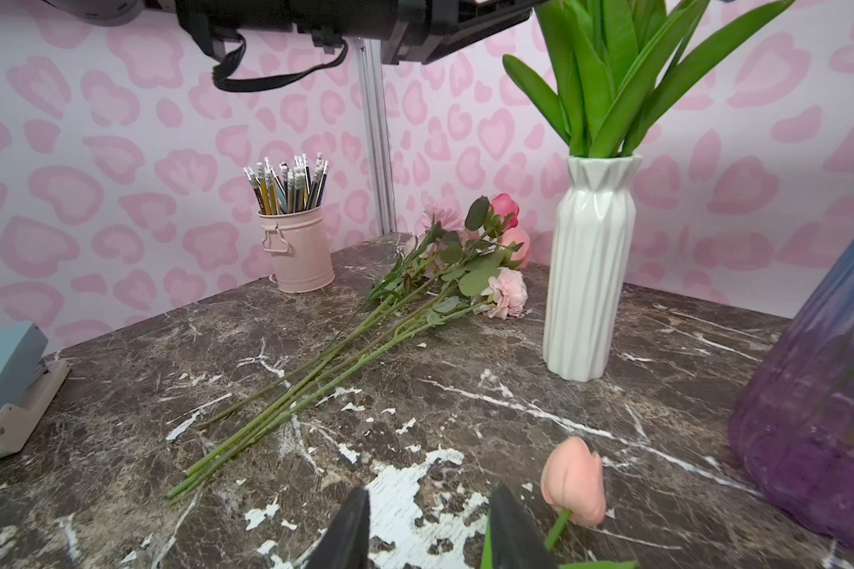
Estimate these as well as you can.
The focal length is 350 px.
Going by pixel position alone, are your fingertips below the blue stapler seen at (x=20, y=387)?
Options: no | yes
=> yes
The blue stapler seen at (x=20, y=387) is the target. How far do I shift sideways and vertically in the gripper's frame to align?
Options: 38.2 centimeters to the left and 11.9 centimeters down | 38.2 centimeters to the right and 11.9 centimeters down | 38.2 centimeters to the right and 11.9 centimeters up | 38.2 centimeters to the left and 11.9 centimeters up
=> 38.2 centimeters to the left and 11.9 centimeters down
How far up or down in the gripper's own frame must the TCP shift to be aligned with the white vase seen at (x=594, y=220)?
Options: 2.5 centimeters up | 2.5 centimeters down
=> 2.5 centimeters up
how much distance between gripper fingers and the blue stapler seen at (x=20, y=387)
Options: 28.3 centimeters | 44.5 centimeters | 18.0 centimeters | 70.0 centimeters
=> 44.5 centimeters
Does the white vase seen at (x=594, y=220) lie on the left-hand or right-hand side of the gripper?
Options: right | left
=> right
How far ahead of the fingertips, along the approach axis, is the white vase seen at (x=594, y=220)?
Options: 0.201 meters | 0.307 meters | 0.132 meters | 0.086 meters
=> 0.201 meters
